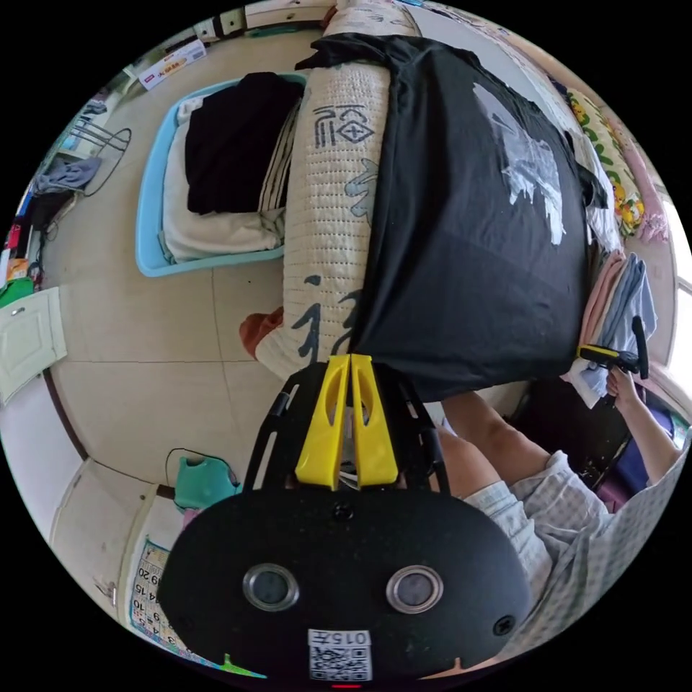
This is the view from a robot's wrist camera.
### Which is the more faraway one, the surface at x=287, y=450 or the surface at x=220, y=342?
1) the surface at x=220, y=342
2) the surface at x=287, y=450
1

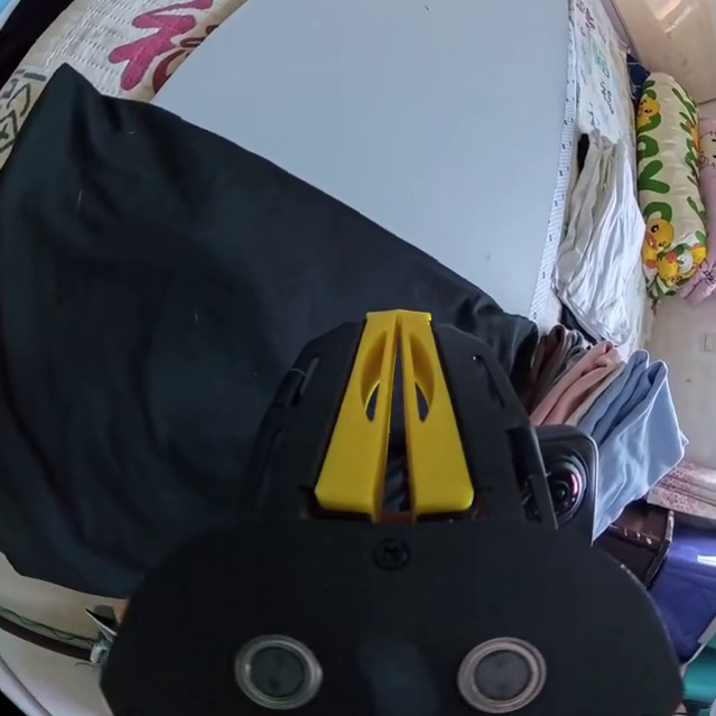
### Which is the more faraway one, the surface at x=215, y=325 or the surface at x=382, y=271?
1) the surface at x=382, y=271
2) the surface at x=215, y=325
1

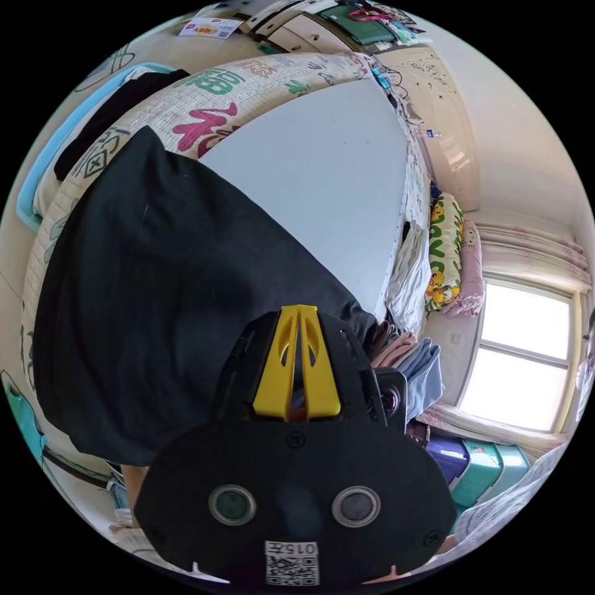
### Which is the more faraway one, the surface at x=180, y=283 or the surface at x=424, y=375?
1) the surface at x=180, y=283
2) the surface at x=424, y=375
2

